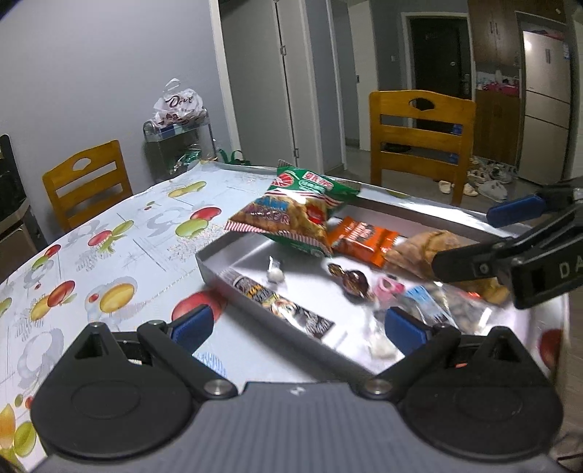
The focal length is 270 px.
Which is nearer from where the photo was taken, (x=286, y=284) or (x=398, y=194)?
(x=286, y=284)

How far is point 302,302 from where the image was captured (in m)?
0.237

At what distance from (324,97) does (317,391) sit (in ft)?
8.235

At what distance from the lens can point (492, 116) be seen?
2261 mm

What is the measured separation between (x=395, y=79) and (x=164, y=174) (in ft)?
10.569

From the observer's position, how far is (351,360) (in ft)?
0.493

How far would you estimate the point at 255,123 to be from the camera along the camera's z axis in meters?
2.516

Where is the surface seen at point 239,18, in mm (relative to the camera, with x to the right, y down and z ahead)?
(-546, -2149, 1890)

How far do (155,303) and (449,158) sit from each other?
2986mm

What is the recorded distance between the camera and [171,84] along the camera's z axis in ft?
3.439

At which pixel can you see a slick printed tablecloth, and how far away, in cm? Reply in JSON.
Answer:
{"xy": [120, 251], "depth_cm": 36.3}

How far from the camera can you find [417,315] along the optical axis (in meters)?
0.173

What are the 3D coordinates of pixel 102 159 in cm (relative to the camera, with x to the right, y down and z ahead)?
(-89.4, -37.9, 96.6)

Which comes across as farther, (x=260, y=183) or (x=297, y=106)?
(x=297, y=106)

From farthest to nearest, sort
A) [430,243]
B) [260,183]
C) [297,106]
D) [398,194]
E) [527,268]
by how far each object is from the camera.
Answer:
1. [297,106]
2. [260,183]
3. [398,194]
4. [430,243]
5. [527,268]

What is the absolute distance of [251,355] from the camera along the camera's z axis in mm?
201

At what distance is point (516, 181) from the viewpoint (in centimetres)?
212.0

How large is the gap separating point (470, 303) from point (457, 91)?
12.748 feet
